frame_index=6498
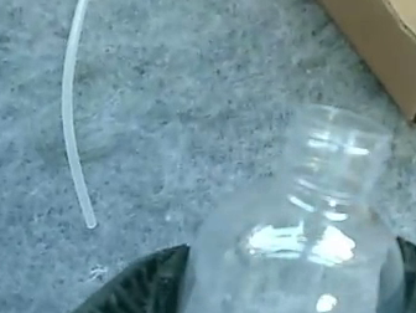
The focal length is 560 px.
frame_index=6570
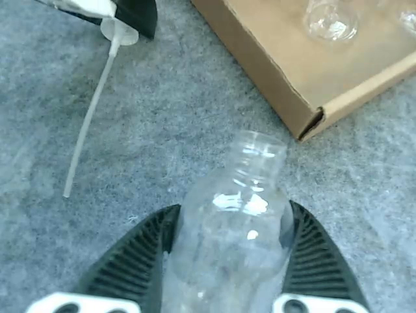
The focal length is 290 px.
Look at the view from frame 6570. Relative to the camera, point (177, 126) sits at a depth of 7 inches.
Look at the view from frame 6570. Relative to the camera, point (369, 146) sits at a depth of 7 inches.
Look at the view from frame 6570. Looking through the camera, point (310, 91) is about 7 inches away.
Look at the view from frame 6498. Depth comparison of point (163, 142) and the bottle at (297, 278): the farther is point (163, 142).
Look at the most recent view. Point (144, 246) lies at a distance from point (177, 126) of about 4 inches.
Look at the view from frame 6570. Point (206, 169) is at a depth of 7 inches.
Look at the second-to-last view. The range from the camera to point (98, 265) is 7 inches.
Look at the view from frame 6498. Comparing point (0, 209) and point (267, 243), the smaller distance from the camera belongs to point (267, 243).
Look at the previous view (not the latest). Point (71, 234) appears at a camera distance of 7 inches.
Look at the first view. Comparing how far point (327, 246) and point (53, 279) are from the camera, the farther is point (53, 279).
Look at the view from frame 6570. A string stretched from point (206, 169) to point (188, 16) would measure 4 inches.
